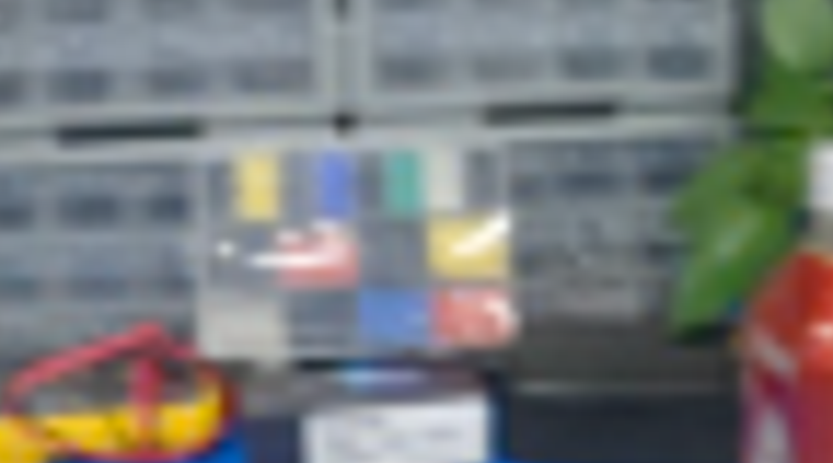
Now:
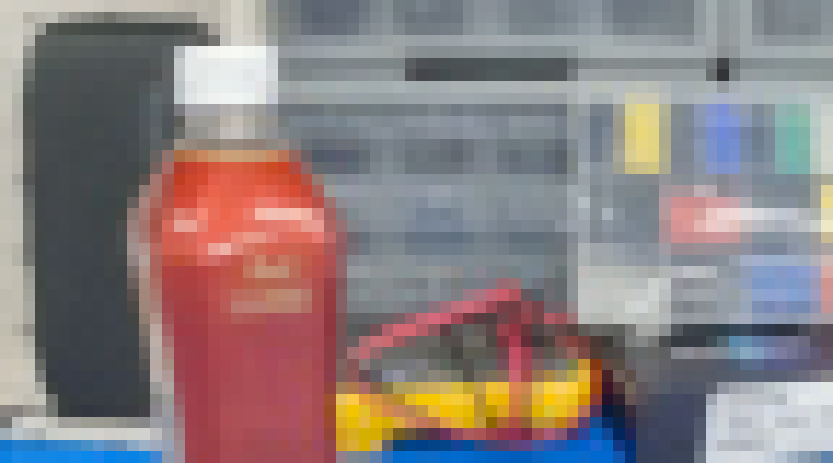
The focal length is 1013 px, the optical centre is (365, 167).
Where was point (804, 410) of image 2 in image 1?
[404, 432]
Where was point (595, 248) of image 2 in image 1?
[215, 291]
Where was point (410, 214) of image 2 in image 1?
[65, 262]
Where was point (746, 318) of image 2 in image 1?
[363, 349]
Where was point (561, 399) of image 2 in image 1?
[188, 424]
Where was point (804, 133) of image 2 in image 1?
[414, 176]
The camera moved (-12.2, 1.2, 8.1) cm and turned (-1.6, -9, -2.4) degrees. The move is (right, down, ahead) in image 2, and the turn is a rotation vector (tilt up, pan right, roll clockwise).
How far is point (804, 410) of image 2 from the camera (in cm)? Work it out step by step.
Match in image 1: (404, 432)
Lens distortion: too large to triangulate
Depth ≈ 48.1 cm
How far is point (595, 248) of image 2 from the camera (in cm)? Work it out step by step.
Match in image 1: (215, 291)
Lens distortion: small
With the camera's turn undone = (215, 291) rotated by (1.6, 9, 2.4) degrees = (371, 258)
Disparity in x = 371 - 595 = -224 px
Pixels from centre = 371 - 365 = 6 px
Depth = (focal length × move right - pixels from centre × move ahead) / disparity = (1013 × (-12.2) - 6 × 8.1) / (-224) = (-12358.6 - 48.6) / (-224) = -12407.2 / (-224) = 55.4 cm
